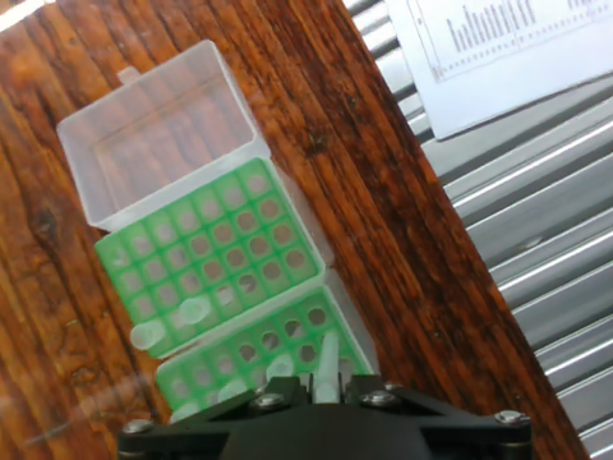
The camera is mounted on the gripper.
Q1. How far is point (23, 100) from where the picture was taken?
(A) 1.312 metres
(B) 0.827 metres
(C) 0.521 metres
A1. C

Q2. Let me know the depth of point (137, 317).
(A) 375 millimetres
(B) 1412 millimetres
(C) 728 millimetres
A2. A

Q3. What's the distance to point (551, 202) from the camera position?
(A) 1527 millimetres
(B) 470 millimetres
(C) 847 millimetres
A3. B

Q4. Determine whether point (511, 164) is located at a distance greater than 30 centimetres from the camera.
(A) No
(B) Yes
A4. B

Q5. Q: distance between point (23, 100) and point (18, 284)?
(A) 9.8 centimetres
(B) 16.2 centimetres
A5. B

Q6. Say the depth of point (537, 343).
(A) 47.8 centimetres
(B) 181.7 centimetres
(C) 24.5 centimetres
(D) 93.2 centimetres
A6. A

